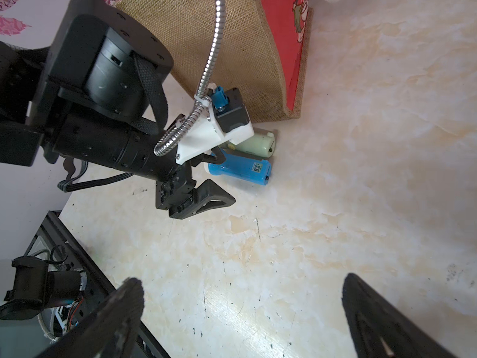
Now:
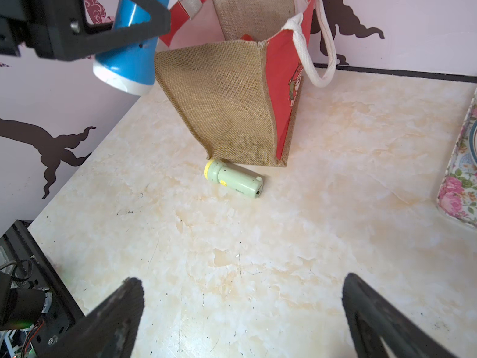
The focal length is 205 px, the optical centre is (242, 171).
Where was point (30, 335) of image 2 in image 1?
[72, 310]
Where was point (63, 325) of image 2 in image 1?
[100, 300]
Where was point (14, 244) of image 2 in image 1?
[50, 232]
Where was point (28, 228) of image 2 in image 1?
[59, 217]
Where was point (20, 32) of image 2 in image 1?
moved
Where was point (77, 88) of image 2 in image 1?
hidden
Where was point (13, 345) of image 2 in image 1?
[63, 319]
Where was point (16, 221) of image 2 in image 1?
[49, 212]
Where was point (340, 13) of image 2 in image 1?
out of view
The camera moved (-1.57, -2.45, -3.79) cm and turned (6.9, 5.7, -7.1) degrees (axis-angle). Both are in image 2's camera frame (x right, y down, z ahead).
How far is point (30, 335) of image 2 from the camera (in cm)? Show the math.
In image 1: (72, 310)
Lens distortion: small, but non-square pixels can throw off triangulation
Depth by eye ≈ 39.7 cm
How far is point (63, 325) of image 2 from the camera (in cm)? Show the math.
In image 1: (100, 300)
Lens distortion: small, but non-square pixels can throw off triangulation
Depth by eye ≈ 39.0 cm
